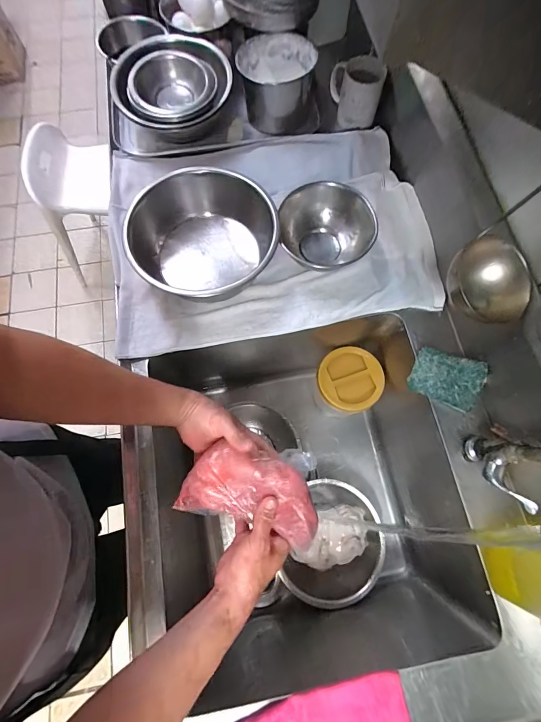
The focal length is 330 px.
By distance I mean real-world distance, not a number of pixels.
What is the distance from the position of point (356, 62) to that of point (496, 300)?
22.33 inches

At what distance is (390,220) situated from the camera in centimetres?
65.6

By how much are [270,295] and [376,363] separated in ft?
0.954

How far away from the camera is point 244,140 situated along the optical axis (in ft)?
2.313

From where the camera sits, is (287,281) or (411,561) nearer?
(287,281)

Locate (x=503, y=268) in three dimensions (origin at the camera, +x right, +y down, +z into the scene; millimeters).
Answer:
(307, -122, 439)

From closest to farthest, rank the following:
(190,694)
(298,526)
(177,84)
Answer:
(190,694) < (298,526) < (177,84)

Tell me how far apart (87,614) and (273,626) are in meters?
0.362

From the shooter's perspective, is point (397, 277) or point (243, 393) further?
point (243, 393)

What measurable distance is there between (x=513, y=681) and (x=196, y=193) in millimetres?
889

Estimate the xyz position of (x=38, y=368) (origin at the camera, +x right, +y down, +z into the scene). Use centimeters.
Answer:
(-23.7, 0.7, 34.0)

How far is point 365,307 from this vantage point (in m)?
0.593

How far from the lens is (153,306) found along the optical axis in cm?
59.8

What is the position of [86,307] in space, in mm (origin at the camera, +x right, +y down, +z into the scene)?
(-861, -251, 1560)

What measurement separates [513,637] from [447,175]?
27.78 inches

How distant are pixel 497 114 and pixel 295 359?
0.575 metres

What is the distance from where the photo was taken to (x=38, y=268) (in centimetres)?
160.5

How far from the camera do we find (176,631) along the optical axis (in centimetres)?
38.3

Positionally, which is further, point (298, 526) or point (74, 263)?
point (74, 263)

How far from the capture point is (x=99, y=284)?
5.133 feet

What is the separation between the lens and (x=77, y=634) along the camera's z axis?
0.453 metres

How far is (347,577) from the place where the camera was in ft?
2.306

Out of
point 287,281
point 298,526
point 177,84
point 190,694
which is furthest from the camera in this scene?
point 177,84
